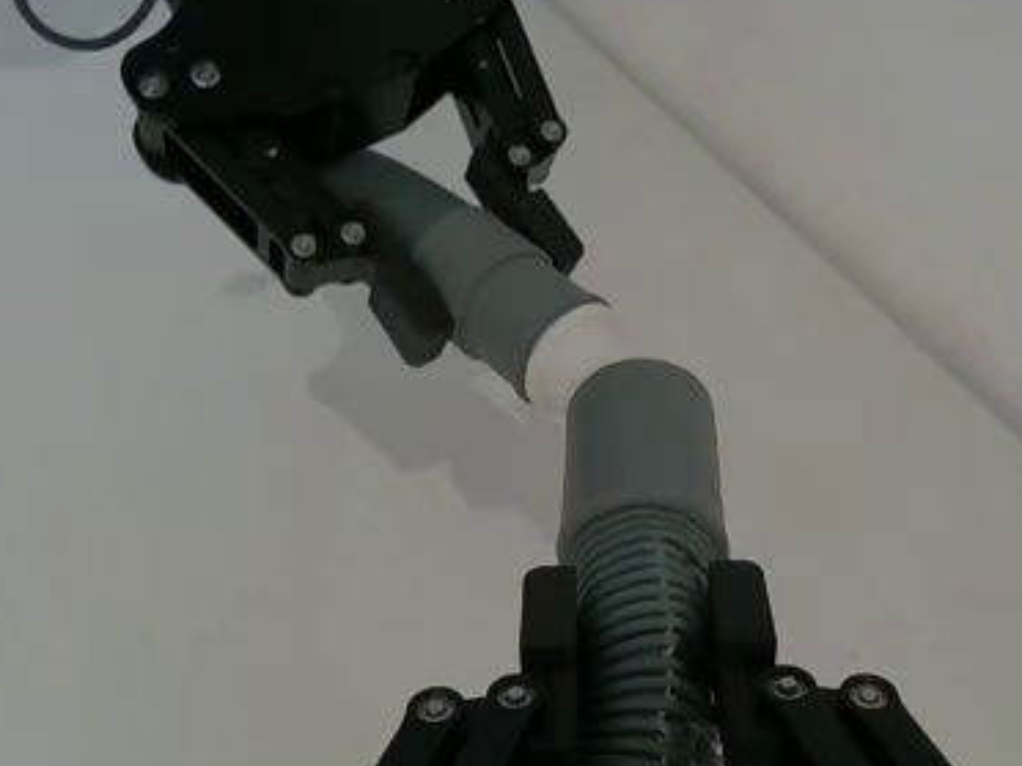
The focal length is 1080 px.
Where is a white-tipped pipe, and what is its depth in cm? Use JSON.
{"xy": [583, 339], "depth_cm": 19.8}
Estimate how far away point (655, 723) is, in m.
0.158
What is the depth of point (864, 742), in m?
0.145
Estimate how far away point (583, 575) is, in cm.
16.9
